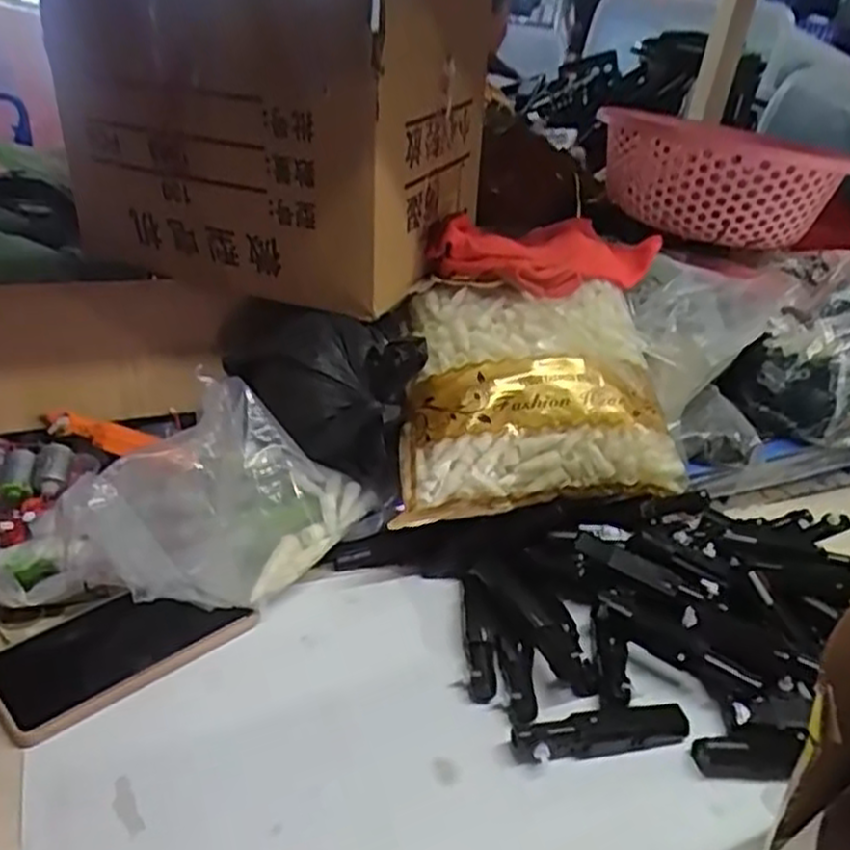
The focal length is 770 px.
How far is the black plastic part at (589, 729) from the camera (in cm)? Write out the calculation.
Edge pixels: (512, 748), (687, 718)
True span ≈ 11.4 cm
Span in the image = √((687 - 512)² + (748 - 718)²) = 178 px
Distance from the camera = focal length × true span / span in the image = 770 × 11.4 / 178 = 49.3 cm
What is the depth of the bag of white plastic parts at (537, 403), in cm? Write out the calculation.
Edge pixels: (399, 464), (684, 466)
True span ≈ 23.1 cm
Span in the image = √((684 - 399)² + (466 - 464)²) = 285 px
Distance from the camera = focal length × true span / span in the image = 770 × 23.1 / 285 = 62.4 cm
